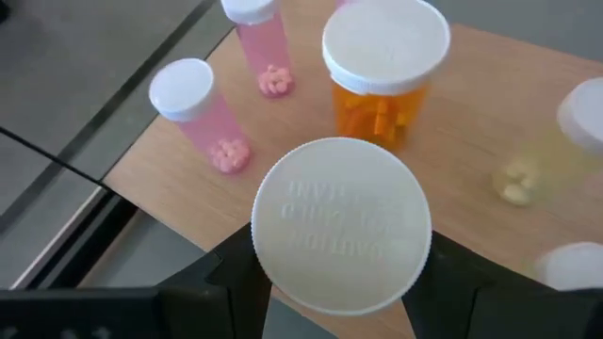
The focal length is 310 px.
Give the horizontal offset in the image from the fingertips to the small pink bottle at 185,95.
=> 0.055 metres left
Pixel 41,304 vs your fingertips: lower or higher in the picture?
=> lower
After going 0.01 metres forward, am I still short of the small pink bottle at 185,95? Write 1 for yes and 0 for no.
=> 1
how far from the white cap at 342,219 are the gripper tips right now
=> 0.034 metres
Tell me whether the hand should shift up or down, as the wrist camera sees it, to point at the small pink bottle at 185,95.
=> up
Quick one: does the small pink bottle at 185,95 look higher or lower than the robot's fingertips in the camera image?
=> higher
